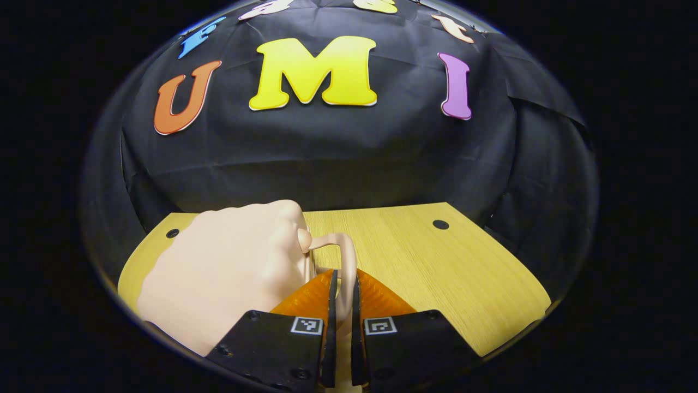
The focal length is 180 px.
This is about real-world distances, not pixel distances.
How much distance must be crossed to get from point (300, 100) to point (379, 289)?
41.1cm

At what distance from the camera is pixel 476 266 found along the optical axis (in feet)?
0.879

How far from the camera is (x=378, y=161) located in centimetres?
43.7

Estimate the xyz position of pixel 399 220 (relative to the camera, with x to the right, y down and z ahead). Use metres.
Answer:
(0.140, 0.068, 0.454)

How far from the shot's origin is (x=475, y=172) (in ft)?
1.680

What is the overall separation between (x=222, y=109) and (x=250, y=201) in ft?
0.968

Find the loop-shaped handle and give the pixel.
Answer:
[346, 255]

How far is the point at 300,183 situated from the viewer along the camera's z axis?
16.92 inches

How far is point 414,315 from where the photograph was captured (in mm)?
65

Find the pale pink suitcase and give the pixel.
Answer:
(229, 267)

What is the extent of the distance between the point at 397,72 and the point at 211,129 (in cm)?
50.4

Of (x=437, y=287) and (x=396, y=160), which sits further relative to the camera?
(x=396, y=160)

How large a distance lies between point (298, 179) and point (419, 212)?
0.366 meters

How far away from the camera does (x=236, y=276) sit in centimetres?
11.2

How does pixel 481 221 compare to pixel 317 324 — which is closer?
pixel 317 324

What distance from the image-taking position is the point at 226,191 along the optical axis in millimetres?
395

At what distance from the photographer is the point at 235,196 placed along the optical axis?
1.342ft

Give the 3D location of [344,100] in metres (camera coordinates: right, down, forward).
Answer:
(-0.010, -0.254, 0.338)

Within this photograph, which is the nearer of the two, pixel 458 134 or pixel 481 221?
pixel 458 134

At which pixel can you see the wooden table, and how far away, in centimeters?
(436, 273), 27.0 centimeters
